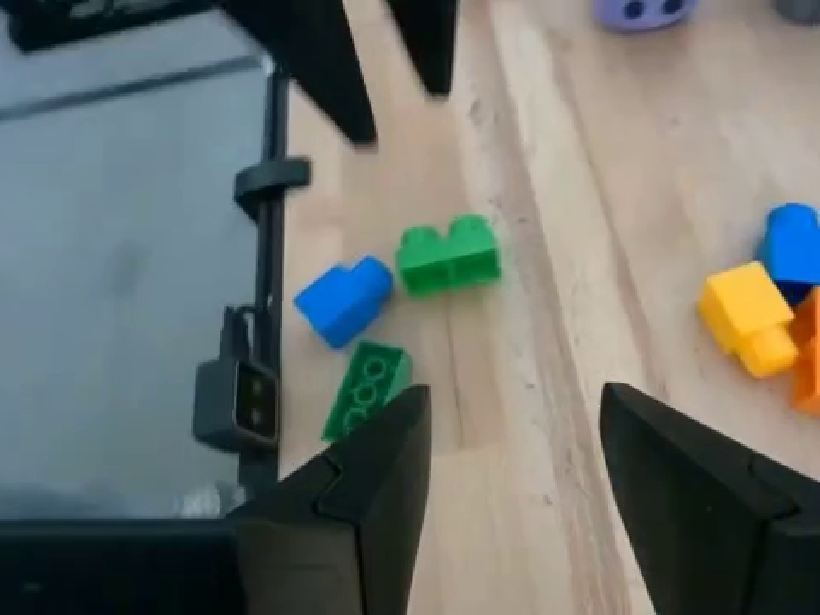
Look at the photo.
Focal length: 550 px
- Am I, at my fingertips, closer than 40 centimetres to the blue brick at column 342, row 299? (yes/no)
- yes
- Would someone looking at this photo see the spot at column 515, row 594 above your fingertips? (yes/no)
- no
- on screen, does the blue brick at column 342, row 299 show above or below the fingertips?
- above
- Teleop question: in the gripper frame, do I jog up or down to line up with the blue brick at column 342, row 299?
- down
